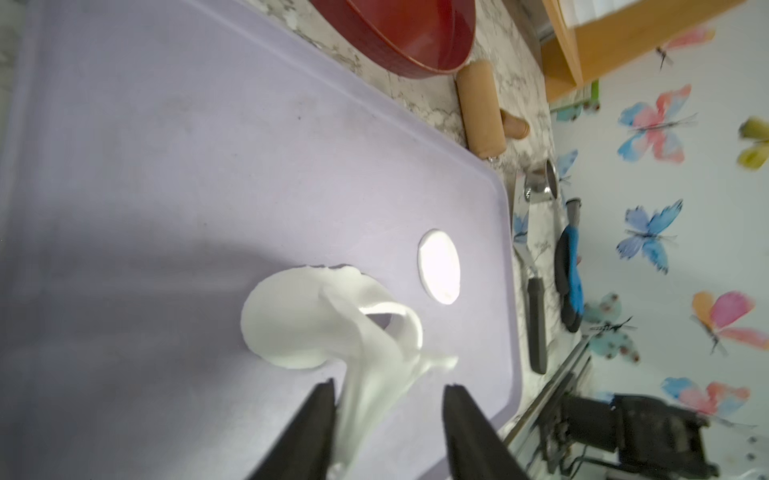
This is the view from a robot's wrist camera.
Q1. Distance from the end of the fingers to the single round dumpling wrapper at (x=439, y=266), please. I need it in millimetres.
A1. About 160 millimetres straight-line.

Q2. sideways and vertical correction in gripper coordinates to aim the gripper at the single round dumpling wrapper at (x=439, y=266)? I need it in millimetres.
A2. The gripper should go 47 millimetres right and 39 millimetres down.

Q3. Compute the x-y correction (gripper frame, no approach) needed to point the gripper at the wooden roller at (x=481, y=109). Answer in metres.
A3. To center the wooden roller at (x=481, y=109) on the tool axis, the gripper moves 0.104 metres right and 0.079 metres up.

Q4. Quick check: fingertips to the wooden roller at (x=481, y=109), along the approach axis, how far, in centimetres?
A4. Still 26.9 centimetres.

